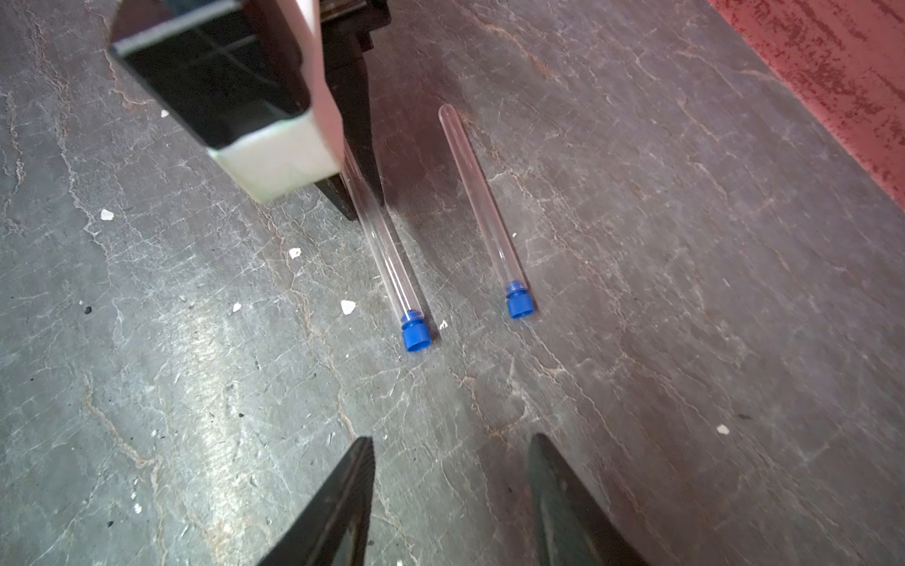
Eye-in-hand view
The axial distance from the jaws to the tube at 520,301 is 4 inches.
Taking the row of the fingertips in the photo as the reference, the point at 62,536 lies below it.
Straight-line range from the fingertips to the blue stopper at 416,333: 4 inches.
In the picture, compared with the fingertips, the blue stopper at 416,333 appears higher.
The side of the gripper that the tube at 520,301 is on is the right.
